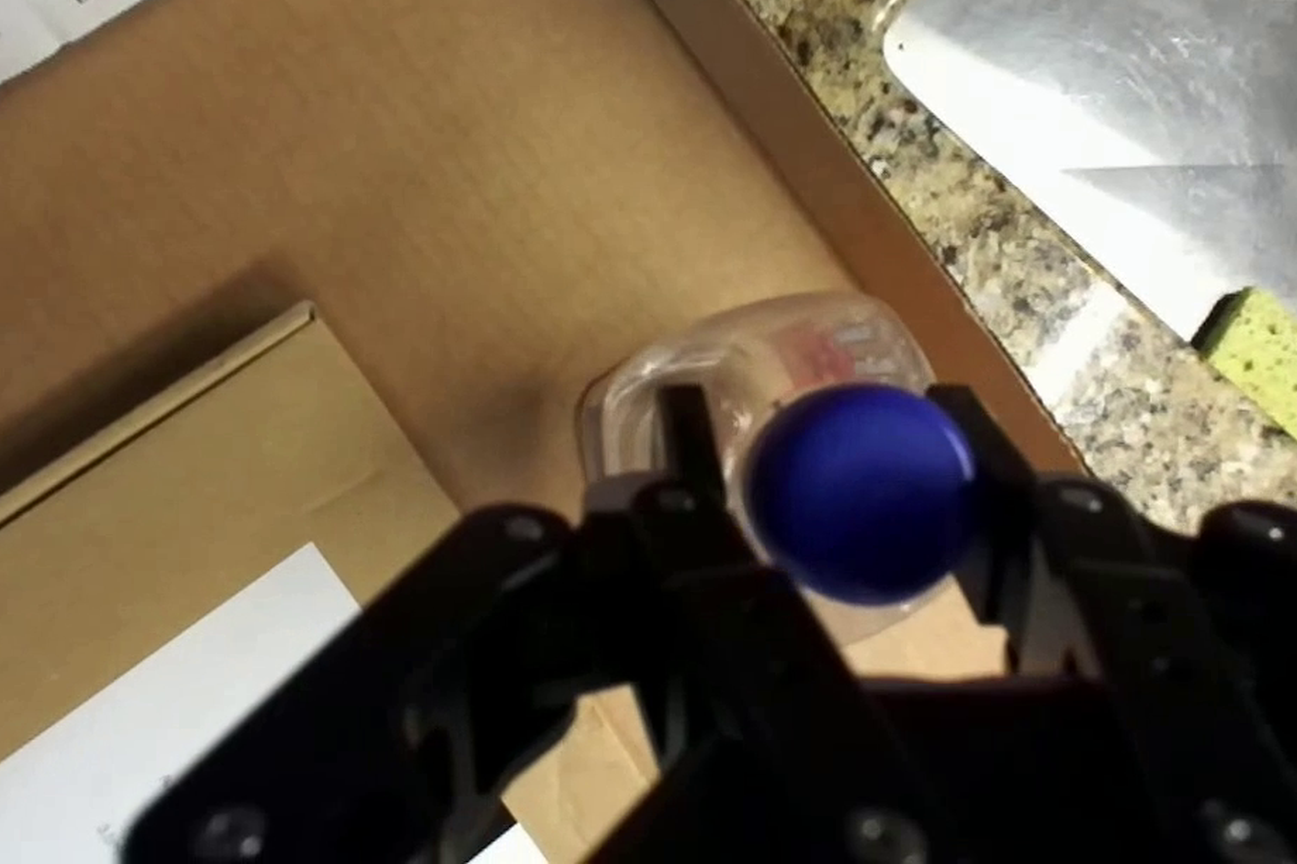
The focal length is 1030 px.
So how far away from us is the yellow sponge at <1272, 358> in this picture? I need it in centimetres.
52.1 cm
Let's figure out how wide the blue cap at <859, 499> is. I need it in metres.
0.032 m
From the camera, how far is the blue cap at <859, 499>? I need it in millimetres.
145 mm
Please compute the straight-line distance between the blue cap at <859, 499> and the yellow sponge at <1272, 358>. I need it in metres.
0.475 m
